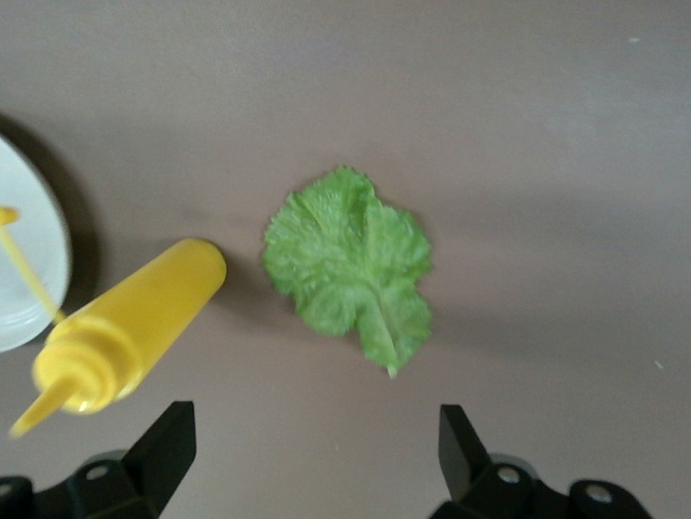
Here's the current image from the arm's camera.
Operator: Depth estimate for point (415, 394), please.
Robot: Estimated at 14 inches.
Operator: What's the spatial distance between point (560, 214) and point (338, 184)?
Robot: 6 inches or so.
Operator: Can you tell if point (338, 184) is closer to the camera than point (202, 397)?
Robot: yes
